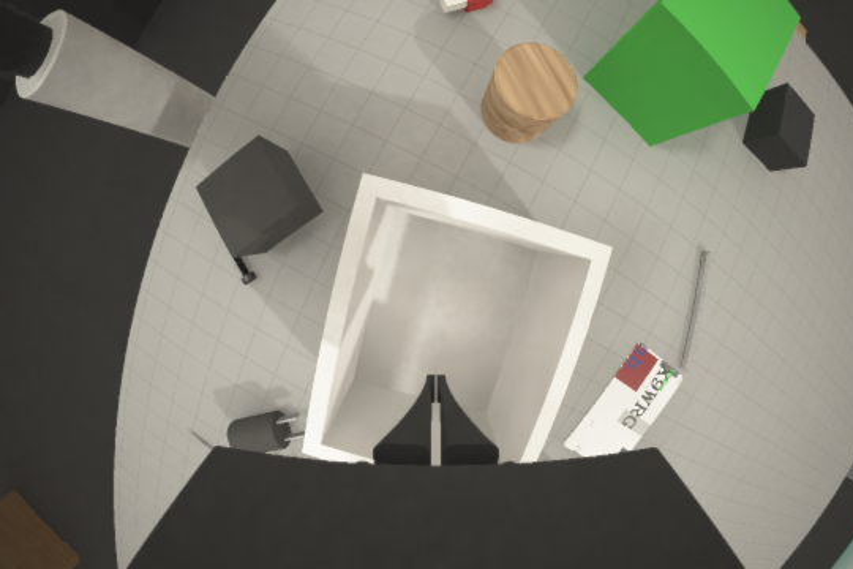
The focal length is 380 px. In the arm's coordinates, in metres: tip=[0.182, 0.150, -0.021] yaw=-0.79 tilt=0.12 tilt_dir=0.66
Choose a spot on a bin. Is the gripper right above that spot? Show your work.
Bin: pixel (449, 321)
Spot straight below the gripper: (434, 335)
Gap right in the picture ≈ 0.008 m
Gap up in the picture ≈ 0.009 m
Picture right, in the arm's axes = (cos(yaw), sin(yaw)) = (cos(-0.79), sin(-0.79)) = (0.704, -0.710)
Picture up, in the arm's axes = (-sin(yaw), cos(yaw)) = (0.710, 0.704)
Move = gap right × picture right + gap up × picture up = 0.008 × (0.704, -0.710) + 0.009 × (0.710, 0.704) = (0.012, 0.001) m
Target = tip + move = (0.182, 0.150) + (0.012, 0.001) = (0.194, 0.151) m
Distance to move = √(0.012² + 0.001²) = 0.012 m
Lined up (within 0.02 m)? 0.012 < 0.02, so yes
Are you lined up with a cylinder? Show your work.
Cylinder: pixel (528, 92)
Spot straight below the gripper: (434, 335)
Gap right in the picture ≈ 0.041 m
Gap up in the picture ≈ 0.124 m
Picture right, in the arm's axes = (cos(yaw), sin(yaw)) = (cos(-0.79), sin(-0.79)) = (0.704, -0.710)
Picture up, in the arm's axes = (-sin(yaw), cos(yaw)) = (0.710, 0.704)
Move = gap right × picture right + gap up × picture up = 0.041 × (0.704, -0.710) + 0.124 × (0.710, 0.704) = (0.117, 0.058) m
Target = tip + move = (0.182, 0.150) + (0.117, 0.058) = (0.299, 0.208) m
Distance to move = √(0.117² + 0.058²) = 0.131 m
Lined up (within 0.02 m)? 0.131 ≥ 0.02, so no
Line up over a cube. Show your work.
Cube: pixel (258, 198)
Spot straight below the gripper: (434, 335)
Gap right in the picture ≈ -0.086 m
Gap up in the picture ≈ 0.077 m
Picture right, in the arm's axes = (cos(yaw), sin(yaw)) = (cos(-0.79), sin(-0.79)) = (0.704, -0.710)
Picture up, in the arm's axes = (-sin(yaw), cos(yaw)) = (0.710, 0.704)
Move = gap right × picture right + gap up × picture up = -0.086 × (0.704, -0.710) + 0.077 × (0.710, 0.704) = (-0.006, 0.115) m
Target = tip + move = (0.182, 0.150) + (-0.006, 0.115) = (0.176, 0.265) m
Distance to move = √((-0.006)² + 0.115²) = 0.115 m
Lined up before the move (within 0.02 m)? 0.115 ≥ 0.02, so no
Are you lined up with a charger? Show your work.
Charger: pixel (263, 432)
Spot straight below the gripper: (434, 335)
Gap right in the picture ≈ -0.104 m
Gap up in the picture ≈ -0.058 m
Picture right, in the arm's axes = (cos(yaw), sin(yaw)) = (cos(-0.79), sin(-0.79)) = (0.704, -0.710)
Picture up, in the arm's axes = (-sin(yaw), cos(yaw)) = (0.710, 0.704)
Move = gap right × picture right + gap up × picture up = -0.104 × (0.704, -0.710) + (-0.058) × (0.710, 0.704) = (-0.114, 0.033) m
Target = tip + move = (0.182, 0.150) + (-0.114, 0.033) = (0.068, 0.183) m
Distance to move = √((-0.114)² + 0.033²) = 0.119 m
Lined up (within 0.02 m)? 0.119 ≥ 0.02, so no
